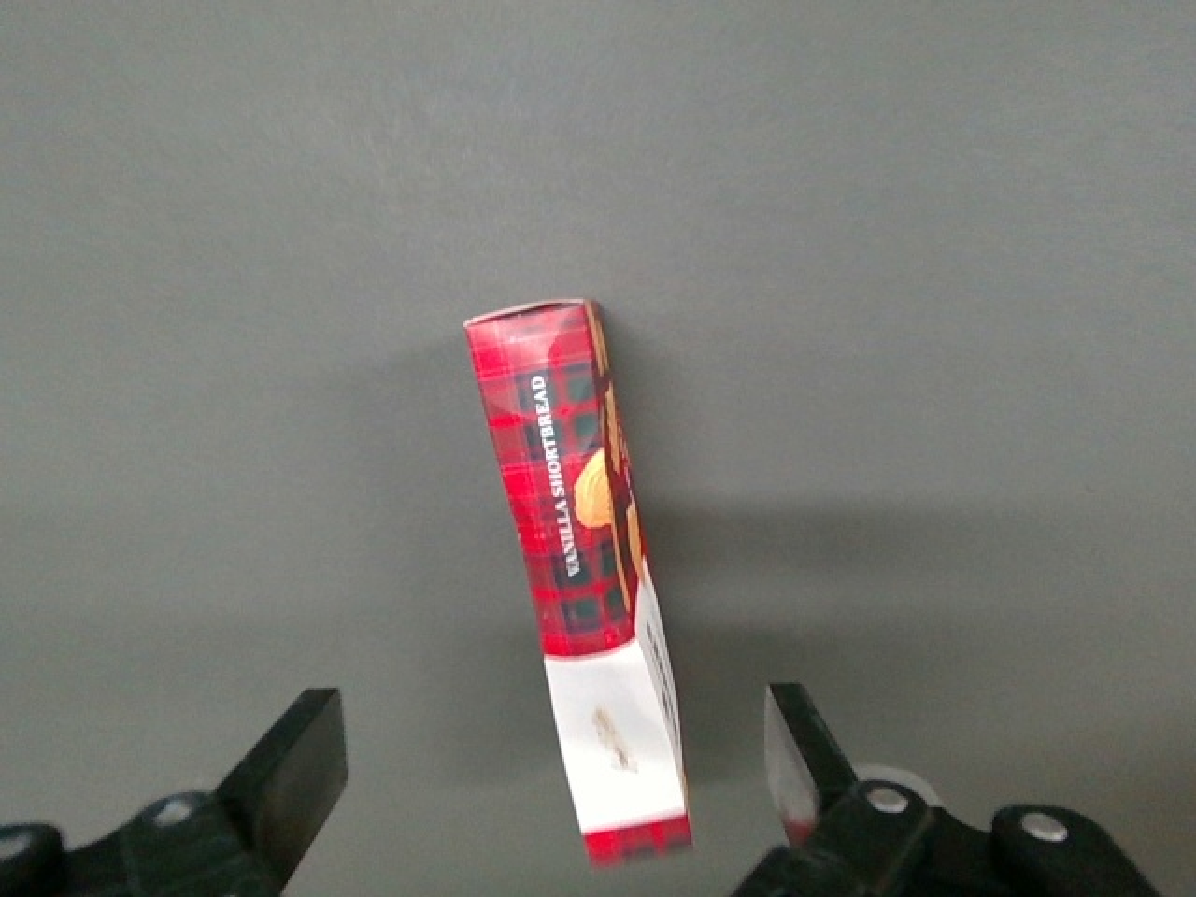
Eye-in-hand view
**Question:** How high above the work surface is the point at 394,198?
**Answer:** 0.0 cm

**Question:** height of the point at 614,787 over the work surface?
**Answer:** 9.8 cm

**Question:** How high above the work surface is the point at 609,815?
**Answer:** 9.9 cm

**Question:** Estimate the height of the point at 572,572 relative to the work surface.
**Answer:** 10.1 cm

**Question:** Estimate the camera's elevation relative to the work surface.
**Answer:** 34.3 cm

